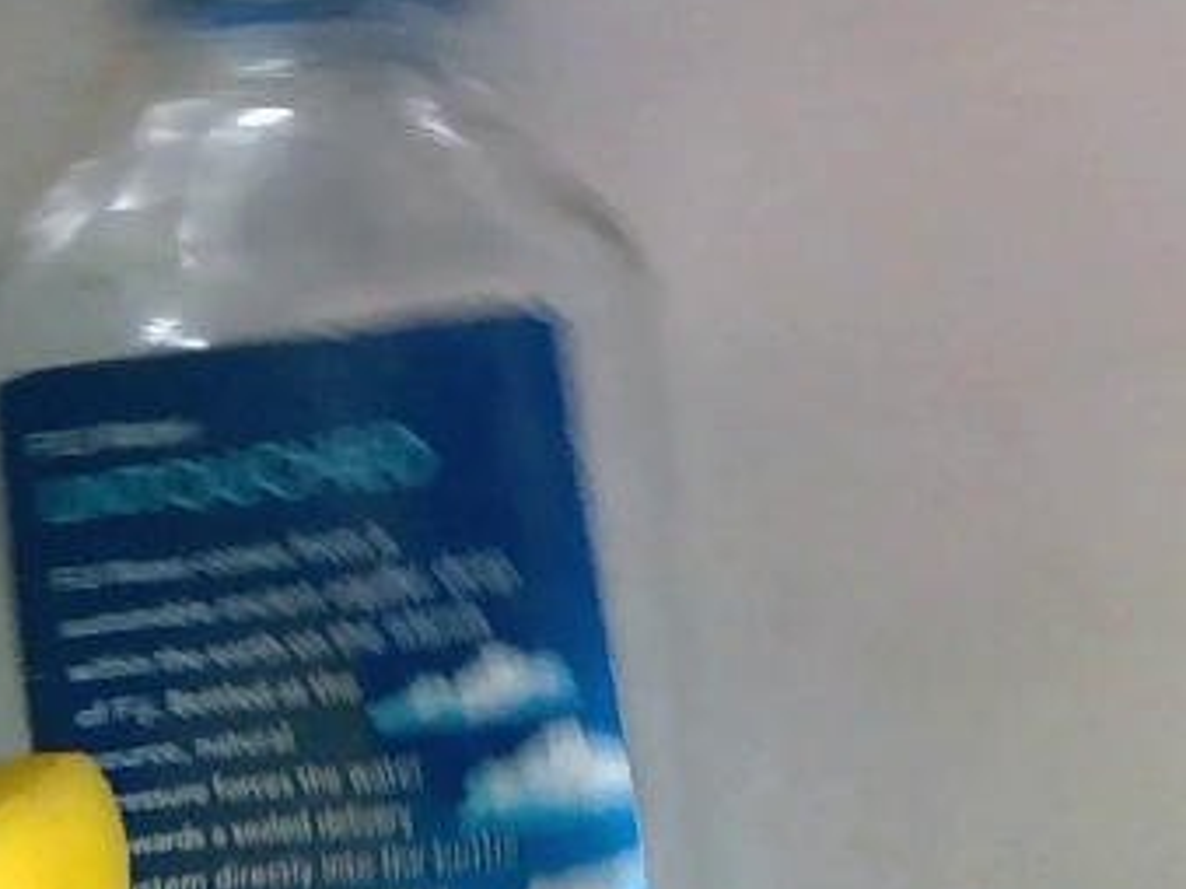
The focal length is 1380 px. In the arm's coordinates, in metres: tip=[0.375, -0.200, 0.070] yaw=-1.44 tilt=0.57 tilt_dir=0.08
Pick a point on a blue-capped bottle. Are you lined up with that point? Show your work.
Blue-capped bottle: at (309, 421)
Where the gripper would land: (753, 706)
Error right in the picture ≈ -0.035 m
Error up in the picture ≈ 0.029 m
Picture right, in the arm's axes = (cos(yaw), sin(yaw)) = (cos(-1.44), sin(-1.44)) = (0.130, -0.991)
Picture up, in the arm's axes = (-sin(yaw), cos(yaw)) = (0.991, 0.130)
Move = error right · picture right + error up · picture up = -0.035 · (0.130, -0.991) + 0.029 · (0.991, 0.130) = (0.024, 0.038) m
Target = tip + move = (0.375, -0.200) + (0.024, 0.038) = (0.399, -0.162) m
Length of the move = √(0.024² + 0.038²) = 0.045 m
Lined up (within 0.02 m)? 0.045 ≥ 0.02, so no
